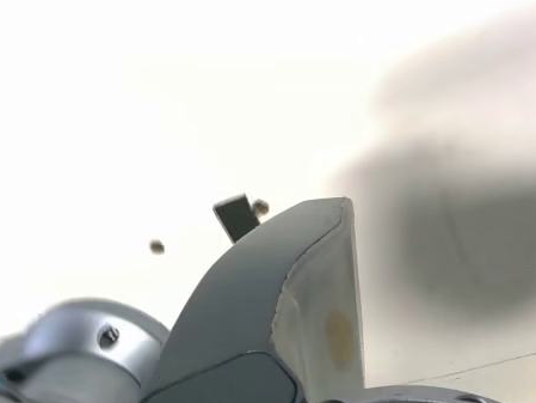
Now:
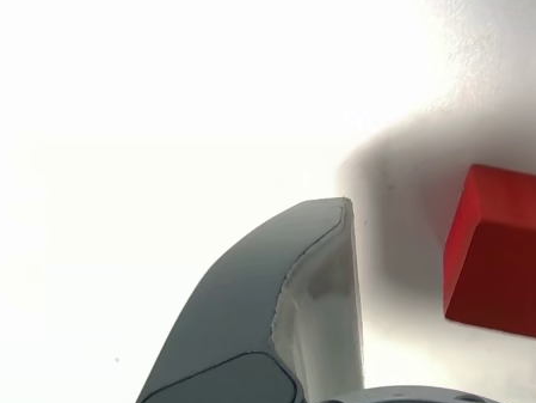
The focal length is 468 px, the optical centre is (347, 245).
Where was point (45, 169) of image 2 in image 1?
out of view
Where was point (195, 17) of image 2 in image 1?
out of view
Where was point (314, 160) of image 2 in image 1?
out of view
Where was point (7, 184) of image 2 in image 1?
out of view
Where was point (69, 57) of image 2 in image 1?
out of view
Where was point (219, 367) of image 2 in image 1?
on the gripper
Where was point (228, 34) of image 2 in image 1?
out of view
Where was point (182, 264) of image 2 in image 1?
out of view
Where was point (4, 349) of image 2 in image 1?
out of view
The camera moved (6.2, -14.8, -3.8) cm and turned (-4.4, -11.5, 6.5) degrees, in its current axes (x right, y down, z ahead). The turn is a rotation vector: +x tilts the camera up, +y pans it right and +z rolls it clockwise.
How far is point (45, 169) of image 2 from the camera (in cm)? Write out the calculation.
Match in image 1: out of view, so can't triangulate
Estimated depth ≈ 19.3 cm
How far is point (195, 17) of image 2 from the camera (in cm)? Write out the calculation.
Match in image 1: out of view, so can't triangulate
Estimated depth ≈ 14.8 cm
